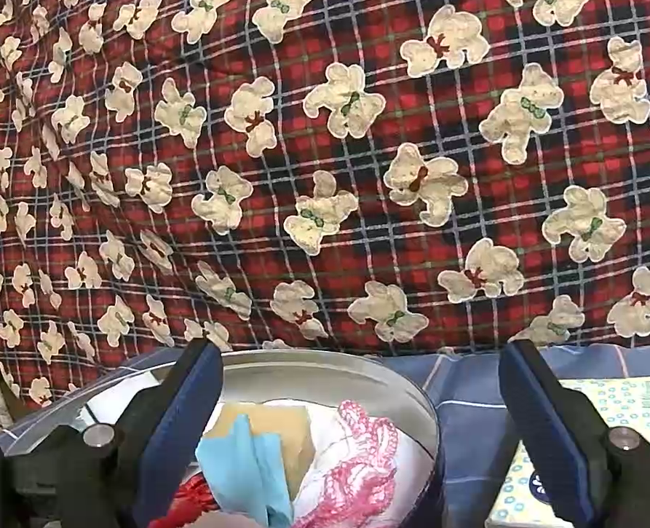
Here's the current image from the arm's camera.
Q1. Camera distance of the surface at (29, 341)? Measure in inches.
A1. 27.7 in

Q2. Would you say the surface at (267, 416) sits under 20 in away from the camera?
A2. yes

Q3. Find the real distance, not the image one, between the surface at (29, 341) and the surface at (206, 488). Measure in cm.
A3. 67.6 cm

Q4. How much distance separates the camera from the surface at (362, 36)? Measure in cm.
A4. 36.1 cm

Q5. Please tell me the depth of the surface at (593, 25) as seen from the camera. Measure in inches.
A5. 11.2 in

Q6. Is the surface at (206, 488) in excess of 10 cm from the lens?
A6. yes

